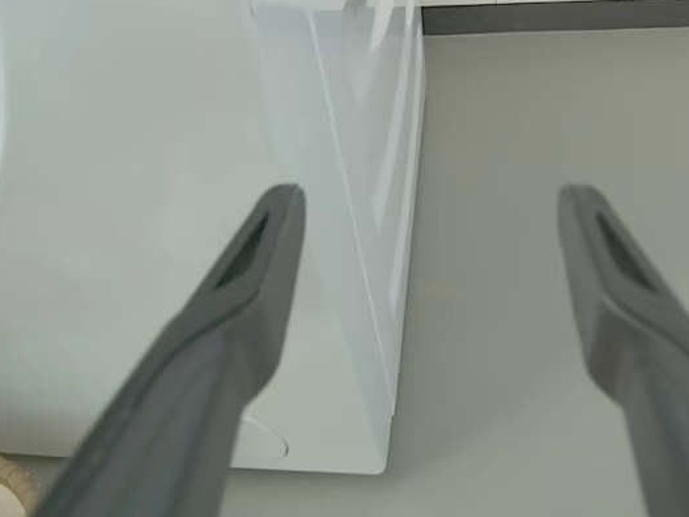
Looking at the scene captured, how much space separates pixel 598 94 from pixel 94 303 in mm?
619

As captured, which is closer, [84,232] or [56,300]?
[84,232]

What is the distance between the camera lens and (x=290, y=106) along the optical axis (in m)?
0.230

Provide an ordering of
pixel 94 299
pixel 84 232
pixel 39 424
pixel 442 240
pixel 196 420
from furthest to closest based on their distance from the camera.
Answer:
pixel 442 240 → pixel 39 424 → pixel 94 299 → pixel 84 232 → pixel 196 420

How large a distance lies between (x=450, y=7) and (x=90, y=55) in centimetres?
71.3

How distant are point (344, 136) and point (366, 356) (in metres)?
0.135

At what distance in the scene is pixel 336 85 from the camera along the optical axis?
0.301m

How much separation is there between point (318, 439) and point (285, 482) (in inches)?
3.77

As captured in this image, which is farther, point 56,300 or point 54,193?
point 56,300

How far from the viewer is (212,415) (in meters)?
0.079

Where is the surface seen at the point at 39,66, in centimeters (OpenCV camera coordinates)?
(-9.8, -6.3, 21.4)

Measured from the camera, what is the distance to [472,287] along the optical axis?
59.3 cm

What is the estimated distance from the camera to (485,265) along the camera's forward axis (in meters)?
0.605

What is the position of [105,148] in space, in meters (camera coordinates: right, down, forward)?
(-0.086, -0.040, 0.241)

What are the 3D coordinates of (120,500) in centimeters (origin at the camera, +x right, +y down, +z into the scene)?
(-2.1, 2.3, 6.9)

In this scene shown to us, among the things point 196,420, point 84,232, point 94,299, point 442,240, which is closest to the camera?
point 196,420

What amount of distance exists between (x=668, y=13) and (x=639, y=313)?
848 millimetres

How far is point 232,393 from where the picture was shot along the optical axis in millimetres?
84

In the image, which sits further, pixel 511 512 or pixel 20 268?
pixel 511 512

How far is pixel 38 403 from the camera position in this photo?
1.423ft

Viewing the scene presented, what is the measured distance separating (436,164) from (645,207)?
0.225 metres

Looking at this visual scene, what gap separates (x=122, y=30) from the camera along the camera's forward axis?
198mm

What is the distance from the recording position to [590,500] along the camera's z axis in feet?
1.502
